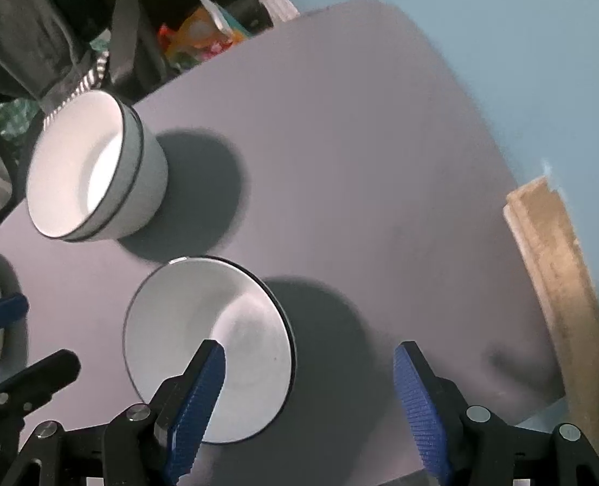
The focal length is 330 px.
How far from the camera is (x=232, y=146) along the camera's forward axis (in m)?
0.25

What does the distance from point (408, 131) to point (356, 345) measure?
15.7cm

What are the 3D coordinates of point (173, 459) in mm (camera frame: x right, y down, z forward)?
(-31, 51, 63)

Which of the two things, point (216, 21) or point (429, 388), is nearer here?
point (429, 388)

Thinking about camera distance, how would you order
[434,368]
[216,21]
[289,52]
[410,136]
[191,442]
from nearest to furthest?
1. [191,442]
2. [434,368]
3. [410,136]
4. [289,52]
5. [216,21]

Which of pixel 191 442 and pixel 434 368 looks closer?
pixel 191 442

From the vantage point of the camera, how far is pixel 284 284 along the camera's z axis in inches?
9.07

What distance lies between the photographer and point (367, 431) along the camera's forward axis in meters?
0.20

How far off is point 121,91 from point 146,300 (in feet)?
1.19

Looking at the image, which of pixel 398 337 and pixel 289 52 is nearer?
pixel 398 337

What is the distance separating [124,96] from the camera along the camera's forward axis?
40.7 centimetres

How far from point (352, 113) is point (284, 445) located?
253 millimetres

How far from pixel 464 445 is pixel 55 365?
166 millimetres

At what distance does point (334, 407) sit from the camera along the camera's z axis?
212 mm

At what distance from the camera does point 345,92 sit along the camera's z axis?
0.786 feet

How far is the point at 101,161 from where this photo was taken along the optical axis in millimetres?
247

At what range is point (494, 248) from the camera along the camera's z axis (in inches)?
8.06

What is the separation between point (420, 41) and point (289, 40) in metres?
0.11

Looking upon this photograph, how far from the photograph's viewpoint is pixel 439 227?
0.21 m

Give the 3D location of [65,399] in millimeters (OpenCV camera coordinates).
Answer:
(-248, 158, 259)

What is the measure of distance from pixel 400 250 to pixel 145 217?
188mm

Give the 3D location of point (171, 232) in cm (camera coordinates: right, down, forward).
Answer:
(-10.2, -0.9, 25.3)

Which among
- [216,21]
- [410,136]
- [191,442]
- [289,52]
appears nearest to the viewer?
[191,442]
